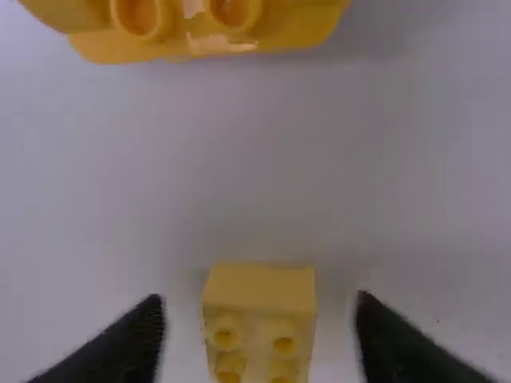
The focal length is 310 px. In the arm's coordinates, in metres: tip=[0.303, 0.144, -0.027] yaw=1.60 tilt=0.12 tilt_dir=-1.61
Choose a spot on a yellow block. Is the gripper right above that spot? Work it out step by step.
Yellow block: pixel (258, 306)
Where the gripper would land: (258, 309)
Error right in the picture ≈ 0.001 m
Error up in the picture ≈ 0.011 m
Picture right, in the arm's axes = (cos(yaw), sin(yaw)) = (cos(1.60), sin(1.60)) = (-0.029, 1.000)
Picture up, in the arm's axes = (-sin(yaw), cos(yaw)) = (-1.000, -0.029)
Move = error right * picture right + error up * picture up = 0.001 * (-0.029, 1.000) + 0.011 * (-1.000, -0.029) = (-0.011, 0.001) m
Goal = tip + move = (0.303, 0.144) + (-0.011, 0.001) = (0.292, 0.145) m
Distance to move = sqrt((-0.011)^2 + 0.001^2) = 0.011 m
Lined up (within 0.02 m)? 0.011 < 0.02, so yes
